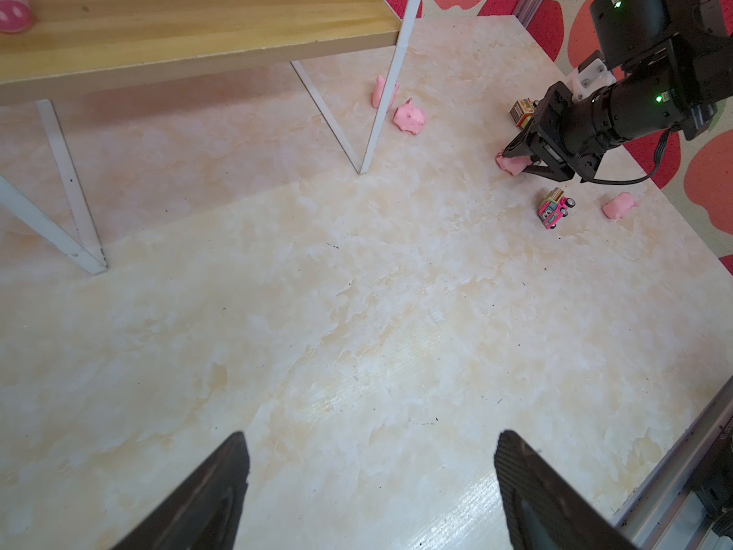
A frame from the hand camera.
**Question:** To get my fingers lined up with the white shelf leg located at (83, 258), which way and how far do I move sideways?
**Answer:** left 233 mm

**Question:** How far forward along the tool axis does the white shelf leg located at (83, 258) sit relative to the gripper's fingertips?
**Answer:** about 168 mm

